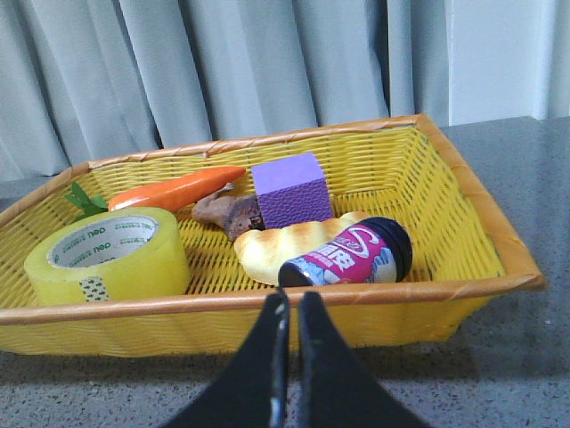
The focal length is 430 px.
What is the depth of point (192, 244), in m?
0.418
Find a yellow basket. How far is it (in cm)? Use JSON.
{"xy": [499, 240], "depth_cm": 22.3}
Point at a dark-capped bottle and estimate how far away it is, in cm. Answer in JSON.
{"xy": [349, 254], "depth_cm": 26.9}
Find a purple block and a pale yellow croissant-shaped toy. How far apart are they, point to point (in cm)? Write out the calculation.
Purple block: at (289, 188), depth ≈ 35.6 cm
Pale yellow croissant-shaped toy: at (285, 246), depth ≈ 31.4 cm
Difference across the image ≈ 4.3 cm
Depth difference = 35.6 - 31.4 = 4.2 cm
Straight-line distance = √(difference across the image² + depth difference²) = √(4.3² + 4.2²) = 6.0 cm
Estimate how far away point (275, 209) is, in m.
0.363
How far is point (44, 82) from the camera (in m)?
0.670
